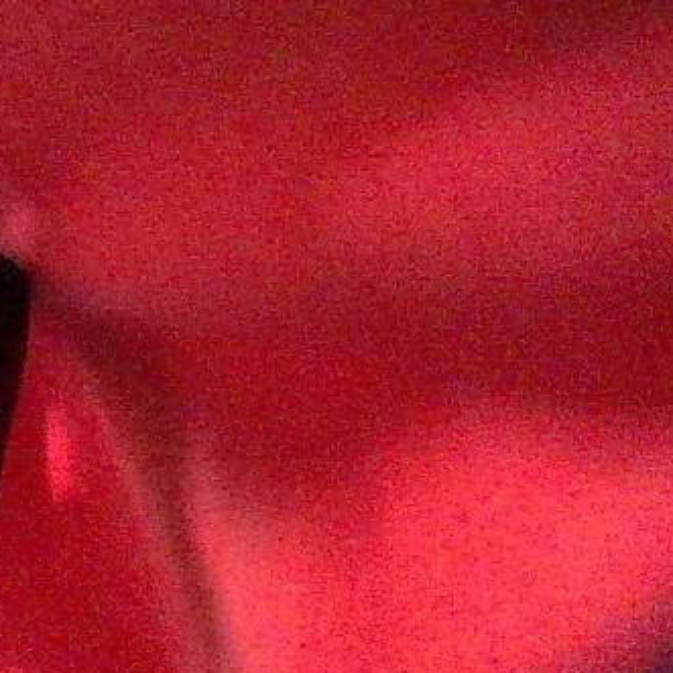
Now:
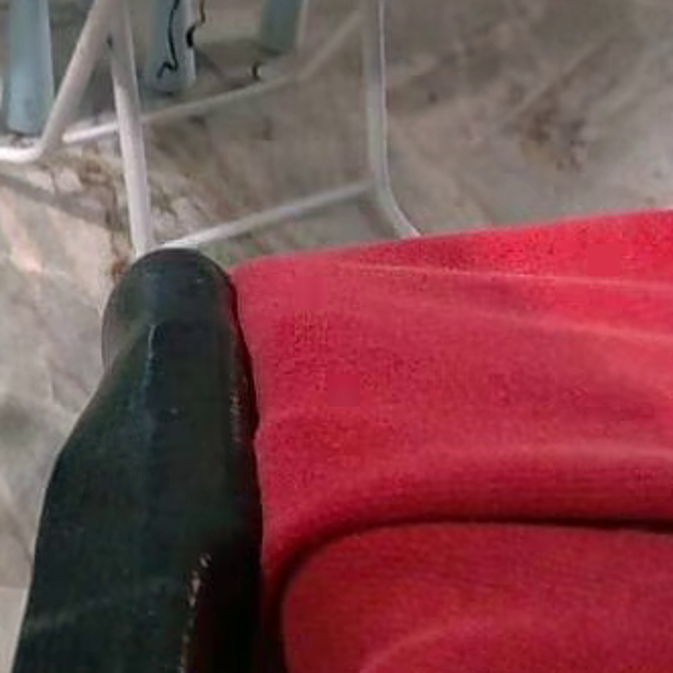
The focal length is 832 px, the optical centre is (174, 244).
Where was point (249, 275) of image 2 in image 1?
moved
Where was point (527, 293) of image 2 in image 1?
moved
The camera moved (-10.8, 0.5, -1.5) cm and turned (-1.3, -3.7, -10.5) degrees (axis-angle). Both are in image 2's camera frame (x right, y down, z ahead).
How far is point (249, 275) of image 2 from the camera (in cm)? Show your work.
In image 1: it moved, so can't triangulate
Depth ≈ 9.1 cm
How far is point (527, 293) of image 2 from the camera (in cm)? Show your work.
In image 1: it moved, so can't triangulate
Depth ≈ 8.5 cm
